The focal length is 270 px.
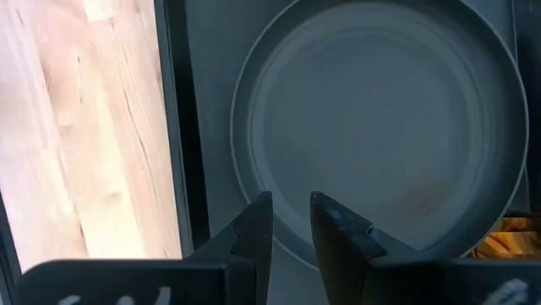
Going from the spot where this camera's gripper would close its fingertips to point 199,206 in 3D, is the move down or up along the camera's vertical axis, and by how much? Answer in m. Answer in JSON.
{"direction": "down", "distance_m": 0.027}

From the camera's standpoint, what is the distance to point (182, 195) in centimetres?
23.5

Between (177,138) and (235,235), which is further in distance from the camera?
(177,138)

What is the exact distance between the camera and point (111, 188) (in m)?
0.240

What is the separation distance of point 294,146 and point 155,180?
0.128m

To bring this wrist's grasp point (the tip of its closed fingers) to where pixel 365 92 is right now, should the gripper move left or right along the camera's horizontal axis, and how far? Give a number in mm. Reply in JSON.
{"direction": "right", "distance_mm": 78}

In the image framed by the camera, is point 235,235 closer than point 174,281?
No

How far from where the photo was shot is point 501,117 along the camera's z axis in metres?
0.248

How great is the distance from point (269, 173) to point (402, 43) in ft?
0.553

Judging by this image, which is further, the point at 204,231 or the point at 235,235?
the point at 204,231

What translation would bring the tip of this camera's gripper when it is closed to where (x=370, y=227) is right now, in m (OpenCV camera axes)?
(0.017, 0.001, -0.035)

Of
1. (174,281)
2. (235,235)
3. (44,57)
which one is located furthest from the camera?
(44,57)

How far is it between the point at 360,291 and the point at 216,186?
0.629 feet

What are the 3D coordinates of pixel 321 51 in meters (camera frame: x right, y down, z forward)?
(0.047, -0.091, 0.243)

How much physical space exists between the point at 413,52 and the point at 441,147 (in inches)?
3.63

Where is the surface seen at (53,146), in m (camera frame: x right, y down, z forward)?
(-0.187, -0.007, 0.236)

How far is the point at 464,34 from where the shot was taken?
240 mm

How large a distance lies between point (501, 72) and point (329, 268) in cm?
26.4

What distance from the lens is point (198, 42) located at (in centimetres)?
23.9

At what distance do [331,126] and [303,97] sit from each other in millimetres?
36

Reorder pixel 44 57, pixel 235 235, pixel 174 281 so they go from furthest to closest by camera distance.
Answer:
pixel 44 57 → pixel 235 235 → pixel 174 281

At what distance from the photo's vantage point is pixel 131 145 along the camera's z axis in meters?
0.241

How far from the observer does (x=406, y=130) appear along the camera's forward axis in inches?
9.97

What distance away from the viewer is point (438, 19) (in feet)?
0.791

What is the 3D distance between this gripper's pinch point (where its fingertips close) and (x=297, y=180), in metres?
0.140

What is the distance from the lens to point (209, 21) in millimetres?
240

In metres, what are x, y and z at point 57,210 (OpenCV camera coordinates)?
(-0.185, 0.049, 0.237)
